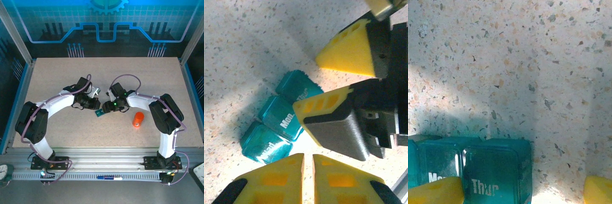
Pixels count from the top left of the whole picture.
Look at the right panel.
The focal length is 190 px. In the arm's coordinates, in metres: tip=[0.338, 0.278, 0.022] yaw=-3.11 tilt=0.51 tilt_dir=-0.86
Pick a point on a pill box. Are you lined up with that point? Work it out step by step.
Pill box: pixel (494, 184)
Where the gripper would land: (522, 186)
Error right in the image ≈ -0.010 m
Error up in the image ≈ 0.003 m
Image right, in the arm's axes = (cos(yaw), sin(yaw)) = (cos(-3.11), sin(-3.11)) = (-1.000, -0.032)
Image up, in the arm's axes = (-sin(yaw), cos(yaw)) = (0.032, -1.000)
Move = error right × image right + error up × image up = -0.010 × (-1.000, -0.032) + 0.003 × (0.032, -1.000) = (0.010, -0.003) m
Target = tip + move = (0.338, 0.278) + (0.010, -0.003) = (0.348, 0.275) m
Distance to move = √(0.010² + (-0.003)²) = 0.010 m
Lined up (within 0.02 m)? 0.010 < 0.02, so yes
